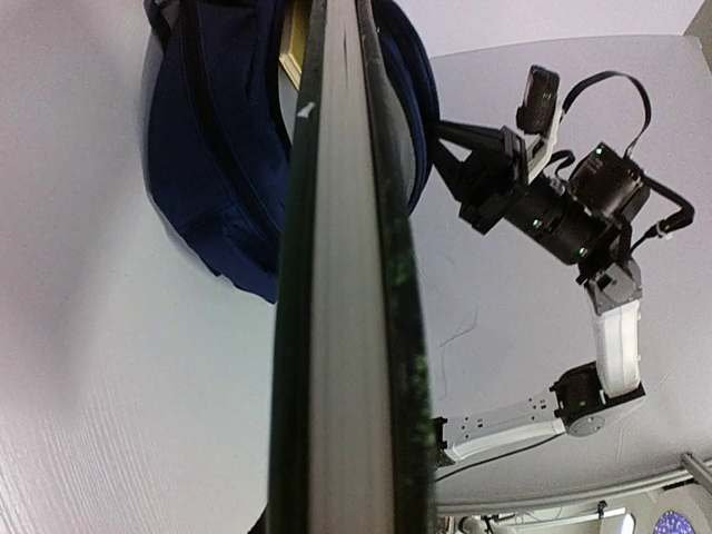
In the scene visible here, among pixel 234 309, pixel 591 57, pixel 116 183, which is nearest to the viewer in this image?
pixel 116 183

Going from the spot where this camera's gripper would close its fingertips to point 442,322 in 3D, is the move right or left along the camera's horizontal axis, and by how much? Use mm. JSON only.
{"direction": "right", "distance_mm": 202}

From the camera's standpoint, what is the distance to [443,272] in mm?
783

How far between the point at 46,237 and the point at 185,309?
0.133m

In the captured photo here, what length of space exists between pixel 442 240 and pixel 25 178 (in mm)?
737

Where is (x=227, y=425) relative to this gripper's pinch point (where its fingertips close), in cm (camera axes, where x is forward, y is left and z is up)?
(21.5, 10.8, -9.8)

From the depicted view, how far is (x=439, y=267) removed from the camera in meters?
0.785

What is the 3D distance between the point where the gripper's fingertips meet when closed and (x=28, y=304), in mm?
189

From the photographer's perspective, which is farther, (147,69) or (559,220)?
(559,220)

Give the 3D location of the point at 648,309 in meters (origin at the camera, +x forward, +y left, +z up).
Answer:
(0.630, -0.646, -0.107)

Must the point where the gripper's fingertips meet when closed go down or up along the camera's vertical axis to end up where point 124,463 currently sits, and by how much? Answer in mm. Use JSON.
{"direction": "down", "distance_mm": 82}

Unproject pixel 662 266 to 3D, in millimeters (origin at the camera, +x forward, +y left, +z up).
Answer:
(621, -682, -14)

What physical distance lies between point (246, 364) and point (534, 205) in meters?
0.313

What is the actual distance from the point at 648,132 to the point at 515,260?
1.469 feet

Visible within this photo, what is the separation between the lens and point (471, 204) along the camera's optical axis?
32.0 cm

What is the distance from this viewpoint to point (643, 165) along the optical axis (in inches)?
25.13

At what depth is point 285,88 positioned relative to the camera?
0.845 ft

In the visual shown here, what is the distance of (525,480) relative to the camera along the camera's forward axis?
2.295ft

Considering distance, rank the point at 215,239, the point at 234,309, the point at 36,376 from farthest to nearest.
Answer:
the point at 234,309 → the point at 215,239 → the point at 36,376

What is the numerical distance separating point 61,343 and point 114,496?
0.105 metres

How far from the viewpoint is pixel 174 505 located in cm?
22.3

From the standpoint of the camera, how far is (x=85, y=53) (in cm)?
19.9

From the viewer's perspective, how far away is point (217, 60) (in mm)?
251

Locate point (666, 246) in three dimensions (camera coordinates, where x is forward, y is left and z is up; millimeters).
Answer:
(617, -694, 29)

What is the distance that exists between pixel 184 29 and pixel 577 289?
0.794 meters

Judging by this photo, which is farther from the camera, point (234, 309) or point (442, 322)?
point (442, 322)

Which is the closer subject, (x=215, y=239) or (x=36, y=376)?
(x=36, y=376)
